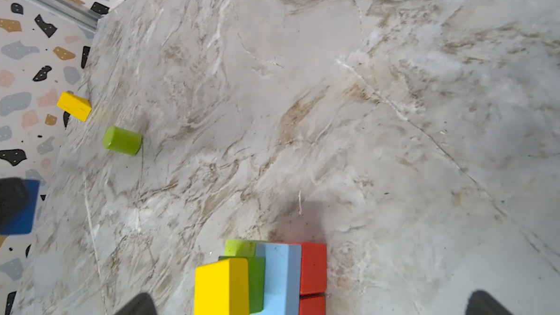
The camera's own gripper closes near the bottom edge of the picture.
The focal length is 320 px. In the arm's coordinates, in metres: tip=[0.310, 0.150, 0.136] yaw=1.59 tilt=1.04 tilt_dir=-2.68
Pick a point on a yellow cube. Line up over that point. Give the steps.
Yellow cube: pixel (221, 291)
Where the gripper would land: (431, 294)
Error right in the picture ≈ -0.091 m
Error up in the picture ≈ 0.003 m
Picture right, in the arm's axes = (cos(yaw), sin(yaw)) = (cos(1.59), sin(1.59)) = (-0.019, 1.000)
Picture up, in the arm's axes = (-sin(yaw), cos(yaw)) = (-1.000, -0.019)
Move = error right × picture right + error up × picture up = -0.091 × (-0.019, 1.000) + 0.003 × (-1.000, -0.019) = (-0.001, -0.091) m
Target = tip + move = (0.310, 0.150) + (-0.001, -0.091) = (0.309, 0.059) m
Length of the move = √((-0.001)² + (-0.091)²) = 0.091 m
Lined up before moving (within 0.02 m)? 0.091 ≥ 0.02, so no
